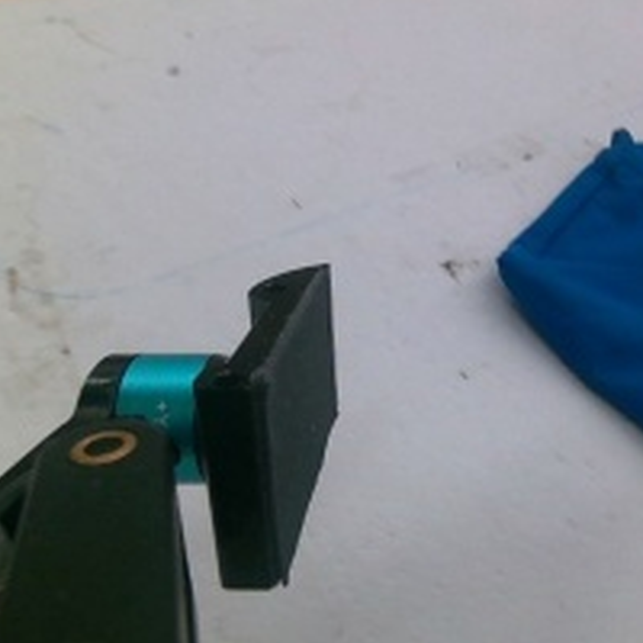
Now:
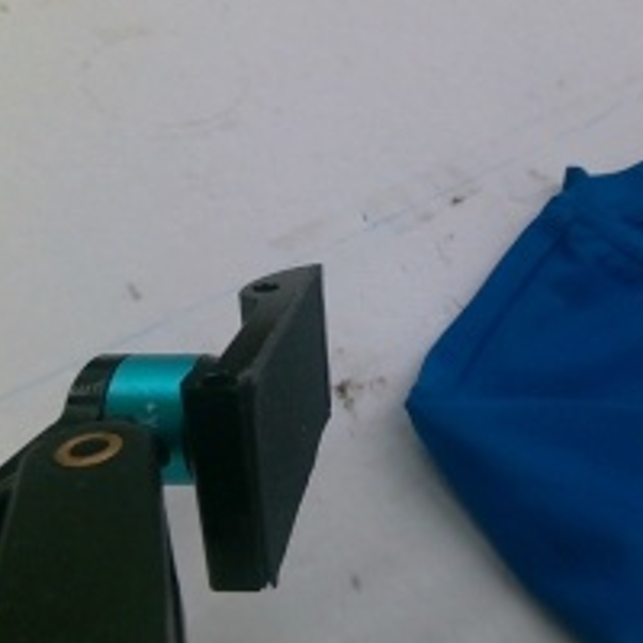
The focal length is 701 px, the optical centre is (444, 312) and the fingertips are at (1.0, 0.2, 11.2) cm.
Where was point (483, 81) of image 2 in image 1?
[546, 82]
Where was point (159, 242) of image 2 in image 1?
[310, 176]
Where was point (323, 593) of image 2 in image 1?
[439, 378]
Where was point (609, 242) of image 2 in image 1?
out of view
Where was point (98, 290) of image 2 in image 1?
[271, 202]
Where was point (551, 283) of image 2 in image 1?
[603, 205]
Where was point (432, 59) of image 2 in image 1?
[505, 68]
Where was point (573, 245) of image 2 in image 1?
[620, 180]
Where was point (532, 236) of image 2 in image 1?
[587, 176]
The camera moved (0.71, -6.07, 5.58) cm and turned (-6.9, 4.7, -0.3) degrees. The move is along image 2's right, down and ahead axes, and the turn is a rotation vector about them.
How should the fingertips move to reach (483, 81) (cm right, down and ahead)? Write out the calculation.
In image 1: (546, 82)
Lens distortion: small
Corrected for the turn = (546, 82) rotated by (6.9, -4.7, 0.3) degrees = (493, -13)
Parallax in y = -13 − 81 = -94 px
Pixels from centre = -13 − 312 = -325 px
Depth = (focal length × move down − pixels from centre × move ahead) ÷ parallax = (701 × (-6.07) − (-325) × 5.58) ÷ (-94) = (-4255.07 − (-1813.5)) ÷ (-94) = -2441.57 ÷ (-94) = 26.0 cm
Right of the camera = (x − centre x) × depth ÷ focal length = (483 − 444) × 26.0 ÷ 701 = 1.4 cm
Down from the camera = (y − centre y) × depth ÷ focal length = (81 − 312) × 26.0 ÷ 701 = -8.6 cm
From the fingertips = (right, down, depth) − fingertips = (1.4, -8.6, 26.0) − (1.0, 0.2, 11.2) = (0.4, -8.8, 14.8) cm
Would closing now pinch that exact spot? no
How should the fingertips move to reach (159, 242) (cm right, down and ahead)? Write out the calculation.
In image 1: (310, 176)
Lens distortion: small
Corrected for the turn = (310, 176) rotated by (6.9, -4.7, 0.3) degrees = (245, 81)
Parallax in y = 81 − 242 = -161 px
Pixels from centre = 81 − 312 = -231 px
Depth = (focal length × move down − pixels from centre × move ahead) ÷ parallax = (701 × (-6.07) − (-231) × 5.58) ÷ (-161) = (-4255.07 − (-1288.98)) ÷ (-161) = -2966.09 ÷ (-161) = 18.4 cm
Right of the camera = (x − centre x) × depth ÷ focal length = (159 − 444) × 18.4 ÷ 701 = -7.5 cm
Down from the camera = (y − centre y) × depth ÷ focal length = (242 − 312) × 18.4 ÷ 701 = -1.8 cm
From the fingertips = (right, down, depth) − fingertips = (-7.5, -1.8, 18.4) − (1.0, 0.2, 11.2) = (-8.5, -2.0, 7.2) cm
Would closing now pinch that exact spot? no
